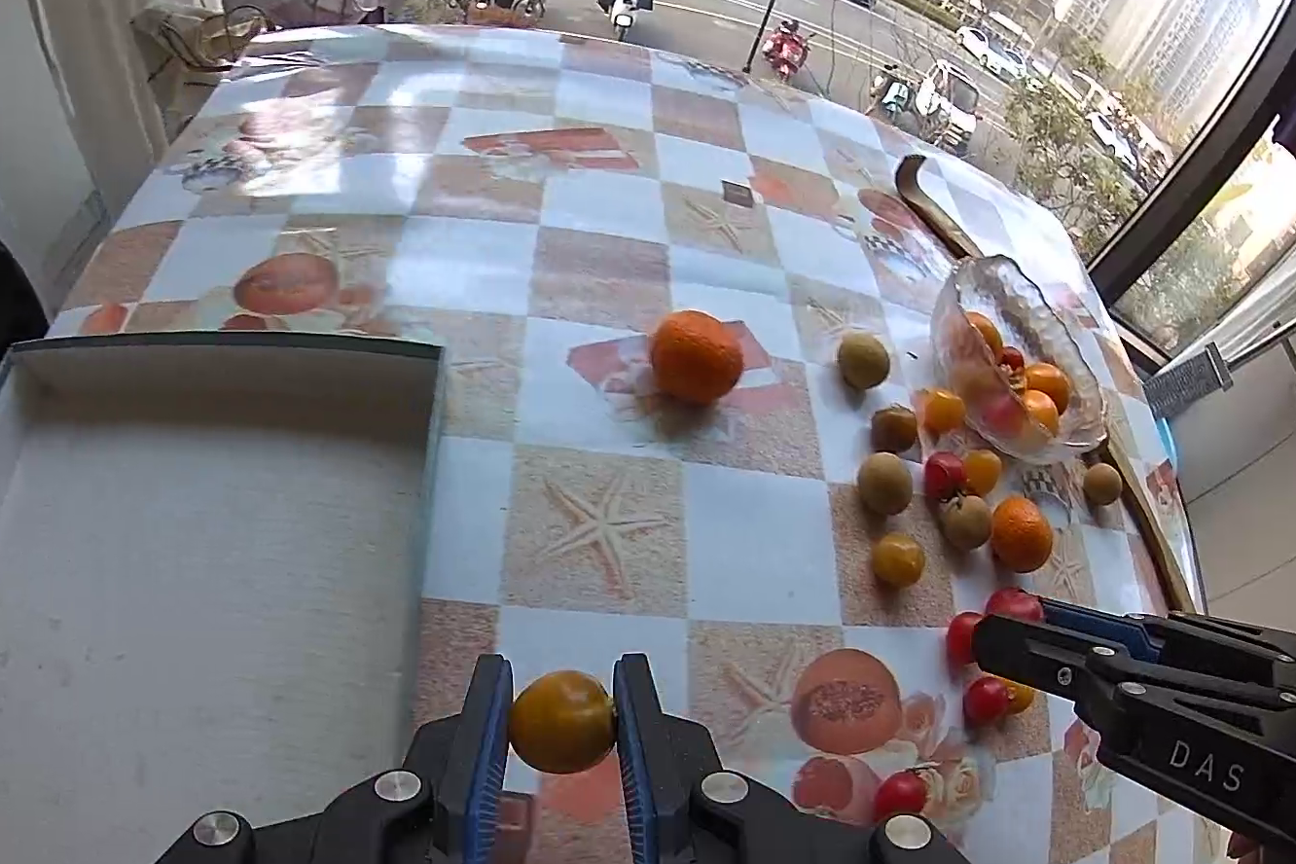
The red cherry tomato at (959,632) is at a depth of 21.0 centimetres.
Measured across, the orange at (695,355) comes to 3.8 centimetres.
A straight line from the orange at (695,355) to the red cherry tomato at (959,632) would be 16.1 centimetres long.
